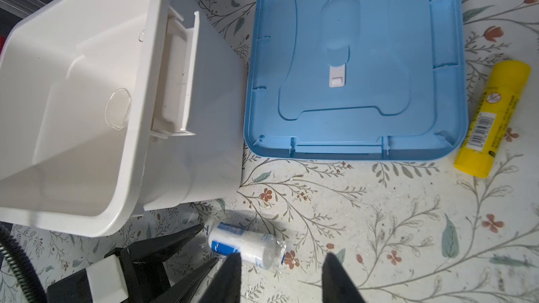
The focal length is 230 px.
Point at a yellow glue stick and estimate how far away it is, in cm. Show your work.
Position in the image: (510, 73)
Edge pixels: (469, 173), (515, 61)
Apparent span = sqrt((515 - 469)**2 + (173 - 61)**2) = 121 px
Actual span ~ 9.8 cm
Depth = focal length * actual span / apparent span = 230 * 9.8 / 121 = 18.6 cm
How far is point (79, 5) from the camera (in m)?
0.266
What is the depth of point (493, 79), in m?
0.204
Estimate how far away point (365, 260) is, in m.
0.234
